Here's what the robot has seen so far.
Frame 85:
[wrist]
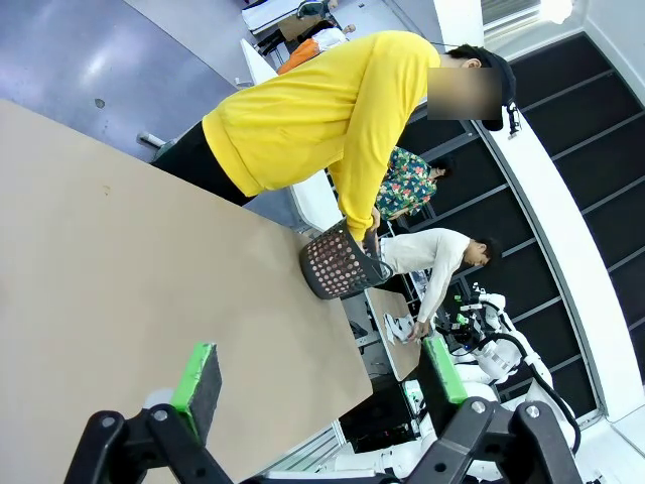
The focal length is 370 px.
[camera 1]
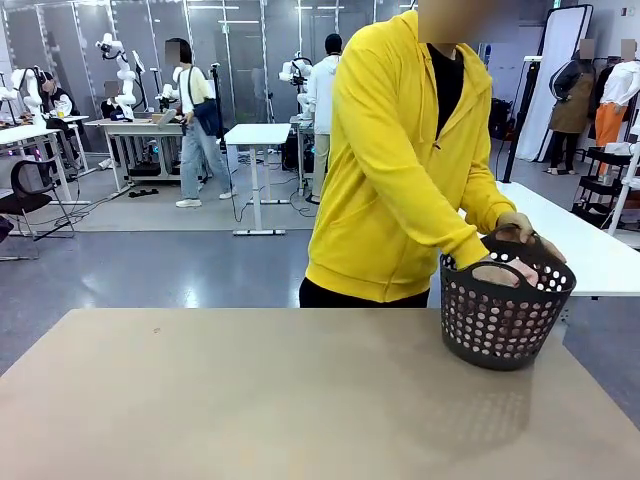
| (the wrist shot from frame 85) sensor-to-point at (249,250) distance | 88 cm |
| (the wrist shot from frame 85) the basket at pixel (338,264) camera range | 106 cm |
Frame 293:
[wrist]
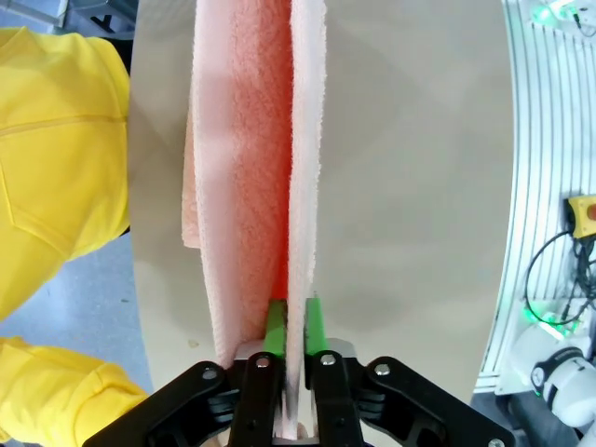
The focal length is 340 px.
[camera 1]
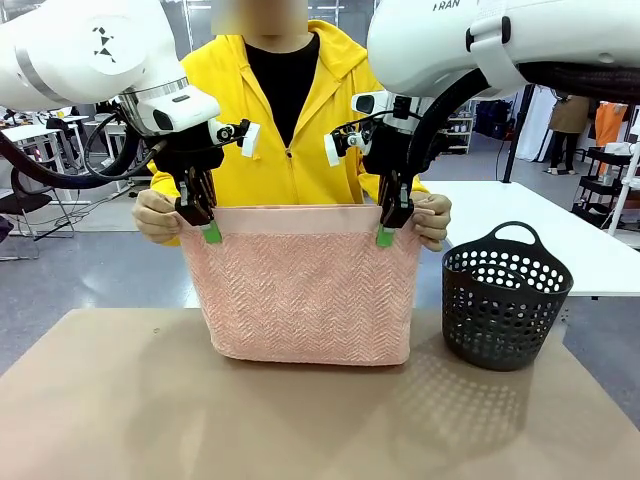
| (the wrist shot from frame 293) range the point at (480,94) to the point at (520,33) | 29 cm |
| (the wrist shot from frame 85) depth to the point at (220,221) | 81 cm |
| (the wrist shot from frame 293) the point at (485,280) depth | 46 cm |
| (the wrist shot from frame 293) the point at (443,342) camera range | 49 cm |
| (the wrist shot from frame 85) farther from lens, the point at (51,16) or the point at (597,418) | the point at (597,418) |
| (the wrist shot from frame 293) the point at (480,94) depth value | 41 cm |
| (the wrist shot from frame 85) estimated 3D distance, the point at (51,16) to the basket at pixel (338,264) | 231 cm |
